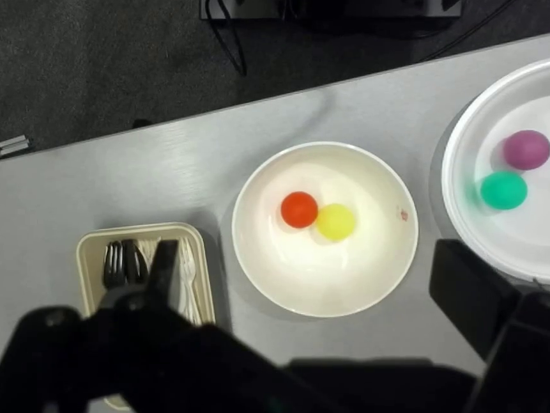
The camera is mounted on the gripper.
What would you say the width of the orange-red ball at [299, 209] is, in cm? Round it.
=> 4 cm
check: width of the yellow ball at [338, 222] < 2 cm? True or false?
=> False
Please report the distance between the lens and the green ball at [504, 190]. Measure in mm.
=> Depth: 464 mm.
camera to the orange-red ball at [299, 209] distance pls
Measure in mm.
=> Its depth is about 494 mm.
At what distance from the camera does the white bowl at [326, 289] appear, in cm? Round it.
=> I'd say 50 cm.
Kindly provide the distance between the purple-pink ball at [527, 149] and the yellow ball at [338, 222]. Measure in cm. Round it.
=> They're about 19 cm apart.
